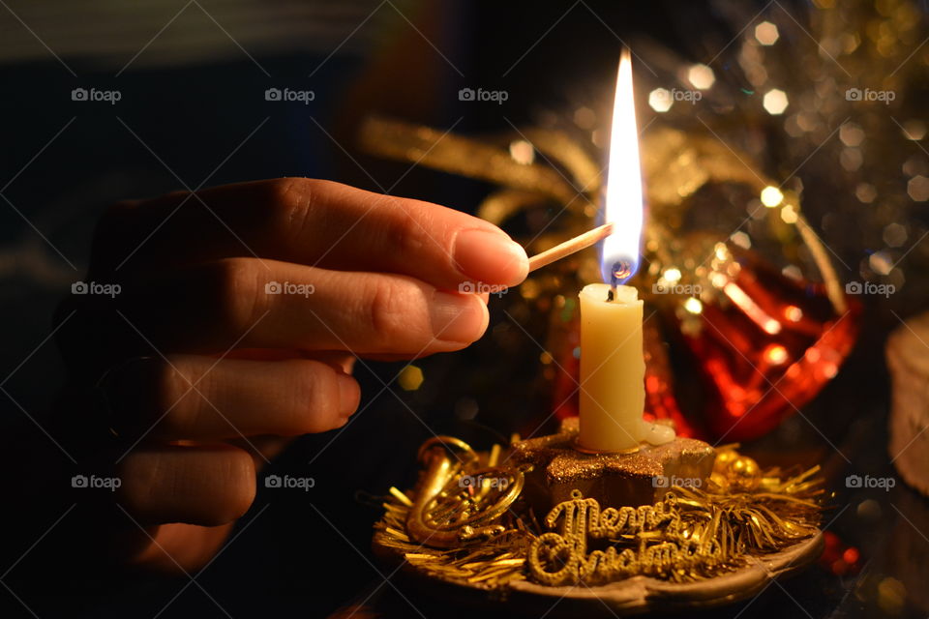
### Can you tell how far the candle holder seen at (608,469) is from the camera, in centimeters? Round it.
25 centimeters

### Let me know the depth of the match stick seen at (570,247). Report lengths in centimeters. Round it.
25 centimeters

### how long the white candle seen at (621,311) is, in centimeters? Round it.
9 centimeters

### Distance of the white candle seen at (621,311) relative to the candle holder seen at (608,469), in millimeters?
33 millimeters

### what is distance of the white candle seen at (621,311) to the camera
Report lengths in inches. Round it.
10 inches

